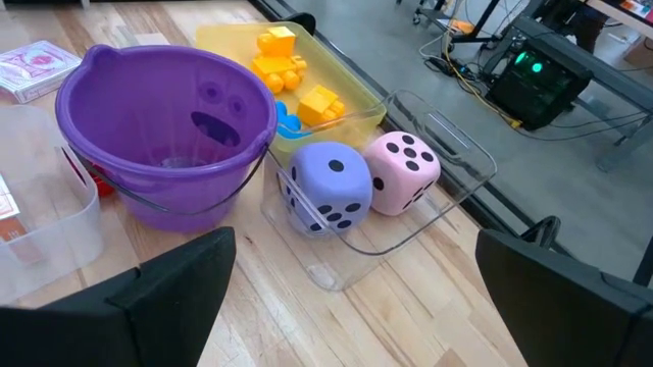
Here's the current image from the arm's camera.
Prompt: Tallying items from right to left across the image, does the purple die at x=327, y=189 get tallied before the purple cup?
Response: Yes

Prompt: With a barrier placed midway between the purple die at x=327, y=189 and the purple cup, which side of it in the image, left or right, would the arm reach to grab the purple die at x=327, y=189?
Response: Right

